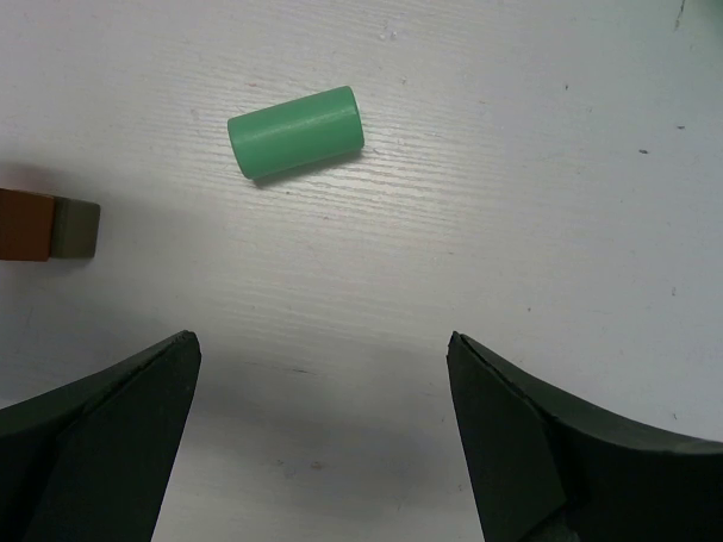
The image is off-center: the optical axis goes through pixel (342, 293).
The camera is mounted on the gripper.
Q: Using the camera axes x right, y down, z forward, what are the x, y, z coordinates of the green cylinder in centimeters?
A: (-1.3, -7.5, 21.1)
